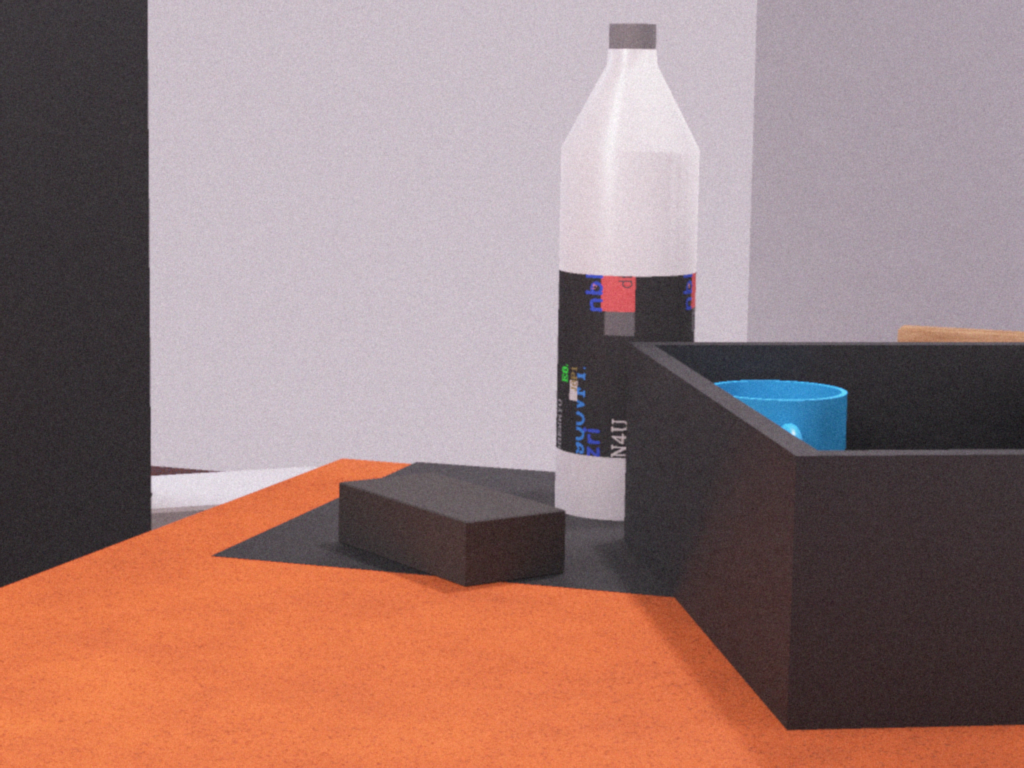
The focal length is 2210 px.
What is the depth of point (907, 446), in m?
1.348
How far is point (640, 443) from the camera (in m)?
1.291
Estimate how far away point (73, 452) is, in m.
1.572
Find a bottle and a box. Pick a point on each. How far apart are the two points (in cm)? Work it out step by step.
Bottle: pixel (619, 261), depth ≈ 137.7 cm
Box: pixel (452, 528), depth ≈ 121.6 cm
Difference in the image plane ≈ 18.5 cm
Depth difference = 137.7 - 121.6 = 16.1 cm
Straight-line distance = √(difference in the image plane² + depth difference²) = √(18.5² + 16.1²) = 24.5 cm
